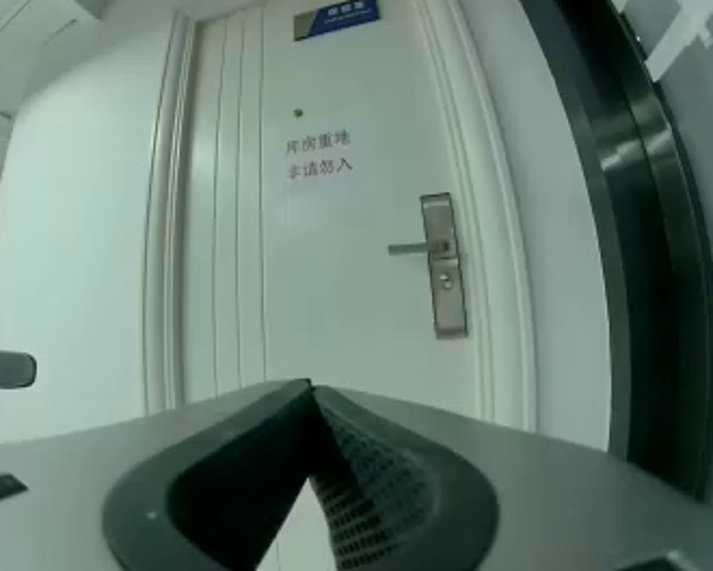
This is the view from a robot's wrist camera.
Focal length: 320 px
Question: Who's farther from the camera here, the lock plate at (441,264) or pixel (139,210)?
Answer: Pixel (139,210) is the more distant one.

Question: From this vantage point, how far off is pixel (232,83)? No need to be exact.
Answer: Roughly 92cm from the viewpoint.

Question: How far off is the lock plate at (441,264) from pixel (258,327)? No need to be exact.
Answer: Just about 50cm.

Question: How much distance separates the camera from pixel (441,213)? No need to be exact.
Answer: 78cm, roughly.

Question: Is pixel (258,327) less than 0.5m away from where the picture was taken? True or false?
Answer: false

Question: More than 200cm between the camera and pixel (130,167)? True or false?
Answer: false

